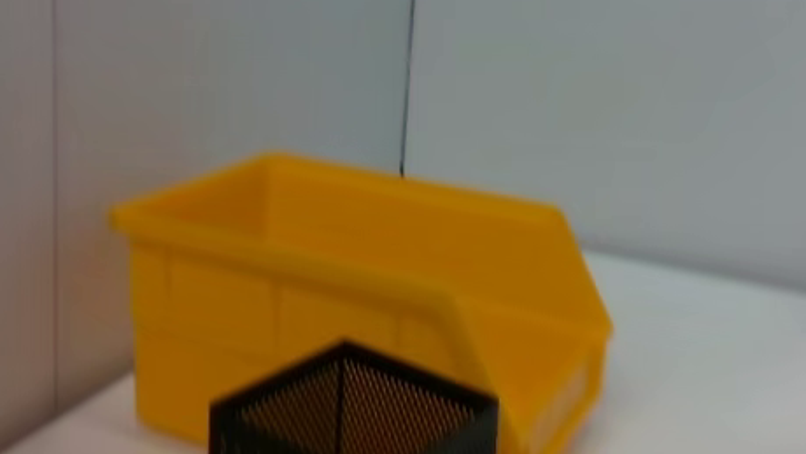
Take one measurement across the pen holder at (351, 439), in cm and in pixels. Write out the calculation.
Real size ~ 9.6 cm
Edge pixels: (209, 432), (496, 432)
Size in pixels = 496 - 209 = 287 px
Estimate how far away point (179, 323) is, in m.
0.512
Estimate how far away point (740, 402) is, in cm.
63.9
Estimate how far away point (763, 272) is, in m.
0.810
